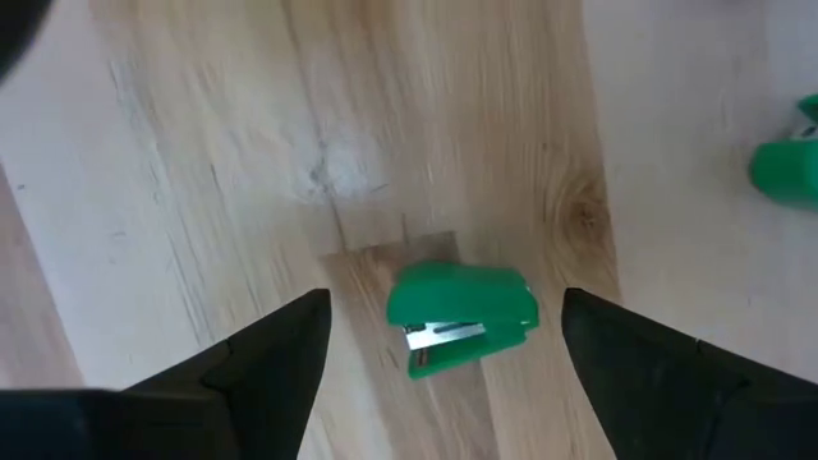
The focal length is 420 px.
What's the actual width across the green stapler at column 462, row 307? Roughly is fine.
roughly 35 millimeters
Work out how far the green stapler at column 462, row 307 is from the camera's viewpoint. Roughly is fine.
Roughly 105 millimeters.
